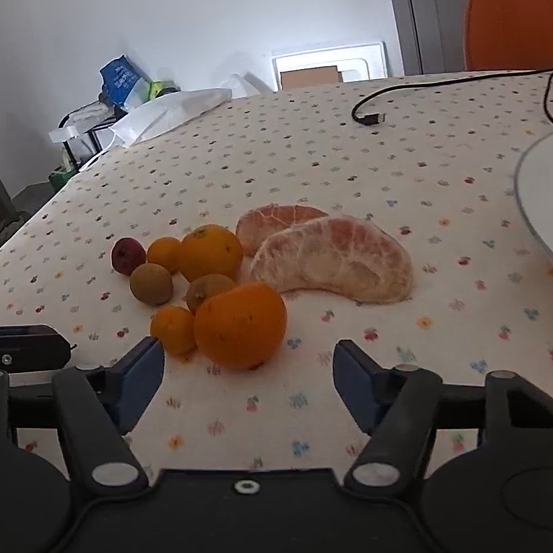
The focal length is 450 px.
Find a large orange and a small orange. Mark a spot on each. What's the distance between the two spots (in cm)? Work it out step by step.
Large orange: at (241, 324), depth ≈ 19.2 cm
Small orange: at (173, 329), depth ≈ 22.0 cm
Difference across the image ≈ 3.5 cm
Depth difference = 22.0 − 19.2 = 2.8 cm
Straight-line distance = √(difference across the image² + depth difference²) = √(3.5² + 2.8²) = 4.5 cm
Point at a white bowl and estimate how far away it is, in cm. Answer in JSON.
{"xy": [551, 228], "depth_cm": 18.5}
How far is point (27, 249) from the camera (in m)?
0.390
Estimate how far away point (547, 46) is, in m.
0.547
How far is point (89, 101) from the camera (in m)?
2.181
